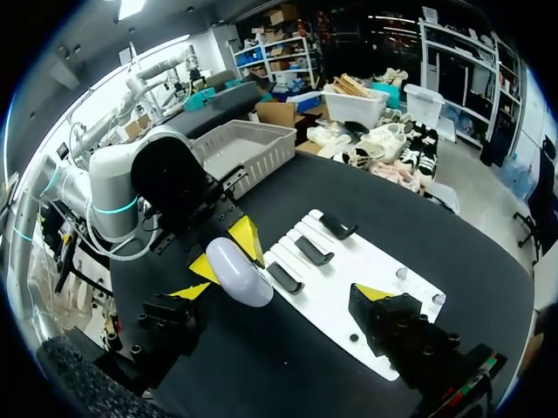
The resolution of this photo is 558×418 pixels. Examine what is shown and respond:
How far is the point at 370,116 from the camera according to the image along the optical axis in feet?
3.000

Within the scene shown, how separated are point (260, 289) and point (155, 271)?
38.0 centimetres

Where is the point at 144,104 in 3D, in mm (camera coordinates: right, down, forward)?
(-2557, -2120, 2163)

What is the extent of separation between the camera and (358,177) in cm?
40.0

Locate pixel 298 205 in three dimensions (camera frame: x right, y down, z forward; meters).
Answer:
(0.033, -0.026, 0.381)

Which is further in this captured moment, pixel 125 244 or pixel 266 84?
pixel 266 84

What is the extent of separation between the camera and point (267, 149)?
40.3 cm

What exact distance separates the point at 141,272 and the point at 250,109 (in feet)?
4.451

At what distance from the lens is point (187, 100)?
147.6cm

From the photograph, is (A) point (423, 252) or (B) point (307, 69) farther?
(B) point (307, 69)

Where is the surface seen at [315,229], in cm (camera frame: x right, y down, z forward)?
(5.8, 1.9, 32.7)

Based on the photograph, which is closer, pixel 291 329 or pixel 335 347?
pixel 335 347

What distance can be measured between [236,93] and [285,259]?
1.312 metres

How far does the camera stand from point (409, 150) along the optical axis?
2.253 feet

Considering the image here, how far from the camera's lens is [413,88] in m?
0.834

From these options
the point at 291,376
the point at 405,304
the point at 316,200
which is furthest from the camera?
the point at 316,200

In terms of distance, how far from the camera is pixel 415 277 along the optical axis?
226 mm

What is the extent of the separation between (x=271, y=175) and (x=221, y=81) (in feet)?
11.262

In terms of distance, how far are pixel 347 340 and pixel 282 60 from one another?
4228 millimetres

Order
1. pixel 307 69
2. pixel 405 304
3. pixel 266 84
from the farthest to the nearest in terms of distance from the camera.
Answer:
pixel 266 84 > pixel 307 69 > pixel 405 304

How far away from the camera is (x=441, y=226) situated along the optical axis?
10.57 inches

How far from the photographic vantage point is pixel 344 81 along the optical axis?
0.974 metres

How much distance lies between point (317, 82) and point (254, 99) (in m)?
2.394
